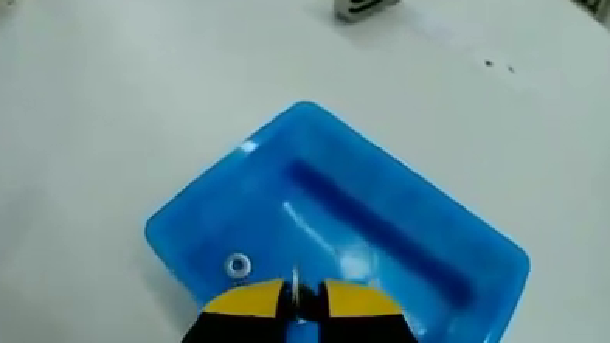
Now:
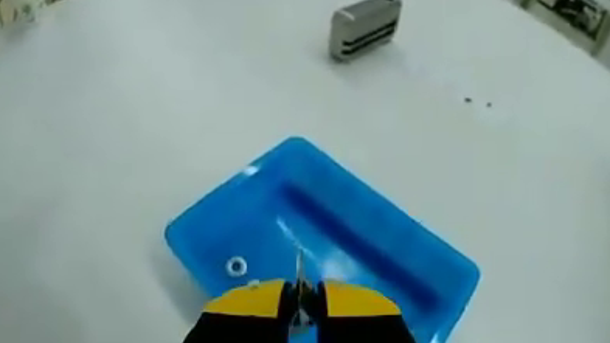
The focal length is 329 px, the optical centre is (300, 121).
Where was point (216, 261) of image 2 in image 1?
[211, 259]
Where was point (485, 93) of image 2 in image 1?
[505, 57]
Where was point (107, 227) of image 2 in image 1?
[86, 222]
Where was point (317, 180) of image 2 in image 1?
[332, 155]
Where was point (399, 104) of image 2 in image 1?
[416, 67]
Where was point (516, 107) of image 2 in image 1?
[537, 73]
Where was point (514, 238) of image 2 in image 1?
[550, 216]
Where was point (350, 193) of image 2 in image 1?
[374, 169]
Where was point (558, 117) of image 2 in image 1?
[579, 84]
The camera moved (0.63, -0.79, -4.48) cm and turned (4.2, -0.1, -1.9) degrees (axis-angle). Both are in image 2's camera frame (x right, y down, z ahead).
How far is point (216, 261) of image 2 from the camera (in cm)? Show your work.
Match in image 1: (211, 259)
Lens distortion: too large to triangulate
Depth ~ 21.9 cm
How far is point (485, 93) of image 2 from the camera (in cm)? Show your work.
Match in image 1: (505, 57)
Lens distortion: too large to triangulate
Depth ~ 39.8 cm
